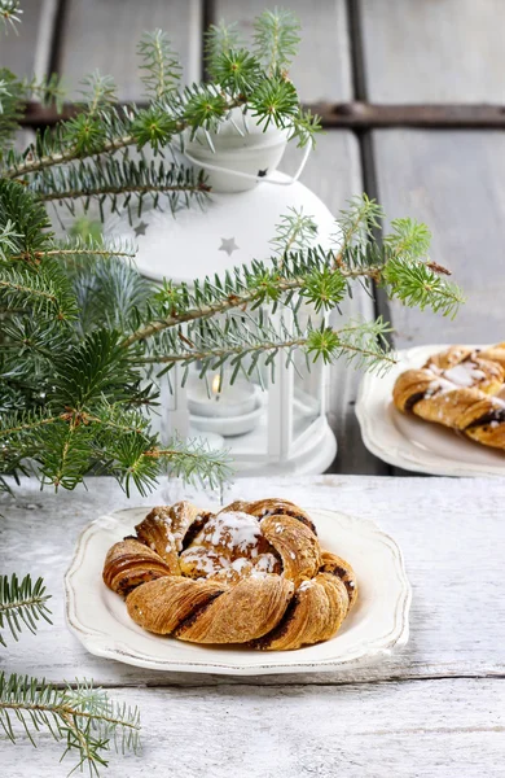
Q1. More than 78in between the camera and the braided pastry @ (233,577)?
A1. no

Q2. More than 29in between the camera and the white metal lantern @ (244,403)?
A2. yes

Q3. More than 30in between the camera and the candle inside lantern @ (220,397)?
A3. yes

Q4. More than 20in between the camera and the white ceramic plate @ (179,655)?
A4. yes

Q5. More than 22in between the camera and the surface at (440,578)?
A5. yes

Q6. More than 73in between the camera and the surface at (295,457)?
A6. no

